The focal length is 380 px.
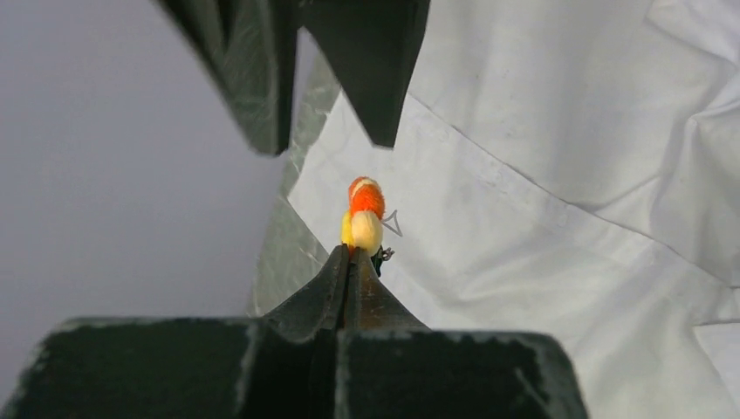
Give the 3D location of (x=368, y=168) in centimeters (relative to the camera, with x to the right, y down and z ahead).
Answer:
(0.0, -6.0, 51.9)

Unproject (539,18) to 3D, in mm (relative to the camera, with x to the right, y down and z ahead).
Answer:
(169, -191, 370)

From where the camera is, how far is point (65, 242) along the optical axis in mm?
512

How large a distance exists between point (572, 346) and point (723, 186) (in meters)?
0.156

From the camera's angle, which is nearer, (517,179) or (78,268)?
(517,179)

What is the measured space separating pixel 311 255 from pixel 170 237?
0.229 meters

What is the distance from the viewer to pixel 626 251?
0.291 metres

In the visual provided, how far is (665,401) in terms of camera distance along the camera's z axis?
0.260 meters

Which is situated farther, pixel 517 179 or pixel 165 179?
pixel 165 179

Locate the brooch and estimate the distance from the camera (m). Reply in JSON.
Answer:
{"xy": [365, 214], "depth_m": 0.149}

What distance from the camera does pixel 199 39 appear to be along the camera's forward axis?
120 mm

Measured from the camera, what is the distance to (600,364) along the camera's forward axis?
27.9 cm

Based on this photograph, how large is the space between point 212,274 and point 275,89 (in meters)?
0.621

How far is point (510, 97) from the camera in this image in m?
0.386

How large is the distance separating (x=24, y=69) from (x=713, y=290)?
2.298 feet

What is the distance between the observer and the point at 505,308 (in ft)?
1.164

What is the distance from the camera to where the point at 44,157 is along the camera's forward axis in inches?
18.66

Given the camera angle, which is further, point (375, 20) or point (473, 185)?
point (473, 185)
